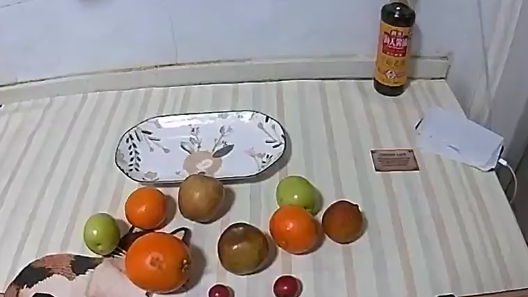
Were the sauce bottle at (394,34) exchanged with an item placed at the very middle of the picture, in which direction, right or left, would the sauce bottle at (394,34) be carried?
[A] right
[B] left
[B] left

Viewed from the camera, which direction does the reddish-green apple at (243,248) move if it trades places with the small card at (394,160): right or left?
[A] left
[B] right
[B] right

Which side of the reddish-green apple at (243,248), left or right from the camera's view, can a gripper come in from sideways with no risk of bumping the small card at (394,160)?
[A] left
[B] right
[A] left

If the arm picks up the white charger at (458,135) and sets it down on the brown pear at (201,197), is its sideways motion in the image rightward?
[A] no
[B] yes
[A] no

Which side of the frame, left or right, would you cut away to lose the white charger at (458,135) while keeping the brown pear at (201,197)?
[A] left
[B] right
[B] right

